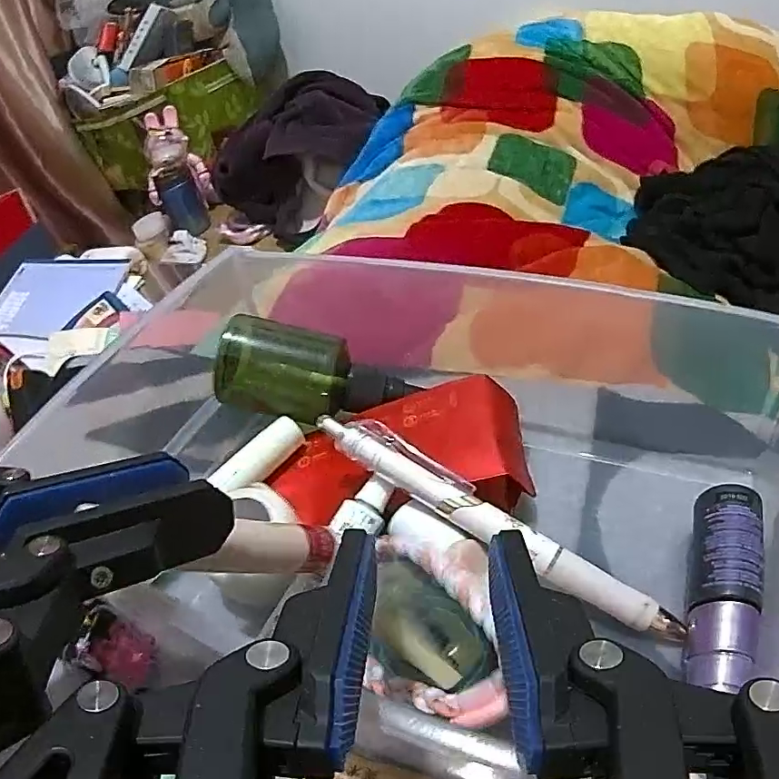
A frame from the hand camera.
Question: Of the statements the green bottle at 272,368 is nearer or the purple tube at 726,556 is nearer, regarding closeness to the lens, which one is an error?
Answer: the green bottle is nearer

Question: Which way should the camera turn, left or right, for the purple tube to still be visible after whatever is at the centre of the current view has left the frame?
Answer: right

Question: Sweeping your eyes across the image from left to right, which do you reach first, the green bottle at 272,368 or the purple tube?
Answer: the green bottle

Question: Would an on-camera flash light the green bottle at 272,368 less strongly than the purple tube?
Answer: yes

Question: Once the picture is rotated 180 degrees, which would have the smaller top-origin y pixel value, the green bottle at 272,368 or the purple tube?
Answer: the purple tube

